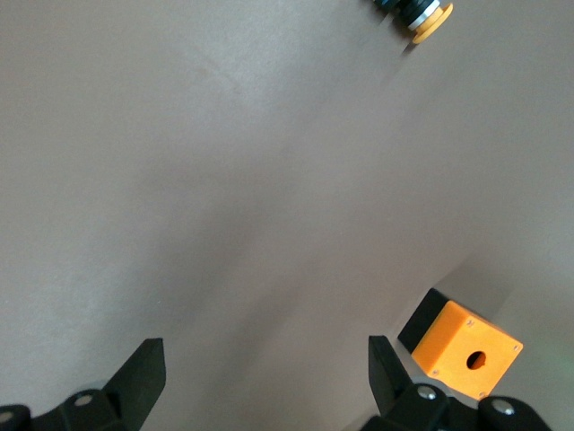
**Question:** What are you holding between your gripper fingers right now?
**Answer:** Nothing is held between the fingers, which are open.

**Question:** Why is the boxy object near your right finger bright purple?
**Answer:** It isn't purple; it's orange and black.

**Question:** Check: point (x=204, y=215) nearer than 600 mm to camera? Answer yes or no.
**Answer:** Yes

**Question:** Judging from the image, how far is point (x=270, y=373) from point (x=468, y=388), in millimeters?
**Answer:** About 199 mm

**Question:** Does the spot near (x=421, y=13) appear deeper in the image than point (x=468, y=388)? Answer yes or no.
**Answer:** No

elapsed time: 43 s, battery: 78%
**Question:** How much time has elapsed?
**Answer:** 43 seconds.

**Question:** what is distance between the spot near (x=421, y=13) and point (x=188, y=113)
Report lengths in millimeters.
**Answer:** About 208 mm

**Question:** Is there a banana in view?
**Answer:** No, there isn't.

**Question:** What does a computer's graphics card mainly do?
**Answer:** It processes and renders images for display on a screen.

